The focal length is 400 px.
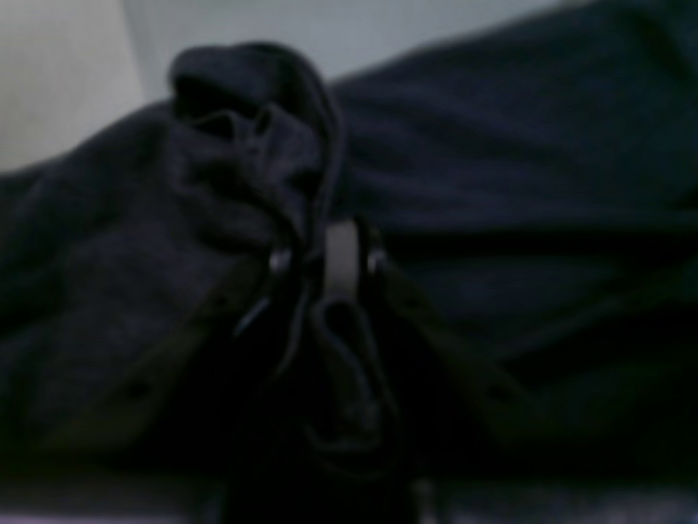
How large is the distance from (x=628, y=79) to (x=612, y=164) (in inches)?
1.86

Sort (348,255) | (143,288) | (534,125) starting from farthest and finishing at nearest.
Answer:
(534,125) > (143,288) > (348,255)

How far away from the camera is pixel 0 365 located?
12.0 cm

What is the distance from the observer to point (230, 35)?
198 millimetres

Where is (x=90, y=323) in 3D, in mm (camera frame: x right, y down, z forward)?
(-87, 21, 126)

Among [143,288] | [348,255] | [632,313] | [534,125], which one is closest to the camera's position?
[348,255]

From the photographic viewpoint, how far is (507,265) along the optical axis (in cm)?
15.6

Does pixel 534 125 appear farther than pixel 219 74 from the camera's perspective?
Yes

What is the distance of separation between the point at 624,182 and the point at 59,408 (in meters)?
0.229

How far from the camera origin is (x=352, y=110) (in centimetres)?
17.3

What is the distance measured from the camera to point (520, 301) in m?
0.151

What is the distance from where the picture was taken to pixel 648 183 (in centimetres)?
17.6

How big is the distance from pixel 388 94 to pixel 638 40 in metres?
0.124

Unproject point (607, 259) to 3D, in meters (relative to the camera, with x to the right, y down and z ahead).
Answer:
(0.099, -0.001, 0.160)

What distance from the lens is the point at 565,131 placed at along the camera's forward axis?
0.597 feet

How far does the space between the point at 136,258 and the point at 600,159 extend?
0.629 feet

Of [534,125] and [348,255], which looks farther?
[534,125]

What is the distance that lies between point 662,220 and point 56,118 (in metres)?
0.263

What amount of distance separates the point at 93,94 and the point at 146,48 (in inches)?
1.40

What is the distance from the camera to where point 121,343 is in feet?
0.405

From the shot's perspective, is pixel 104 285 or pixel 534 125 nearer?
pixel 104 285

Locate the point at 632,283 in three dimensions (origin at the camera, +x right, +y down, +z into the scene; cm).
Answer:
(10.6, 0.8, 15.6)

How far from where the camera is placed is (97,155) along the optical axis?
140 mm
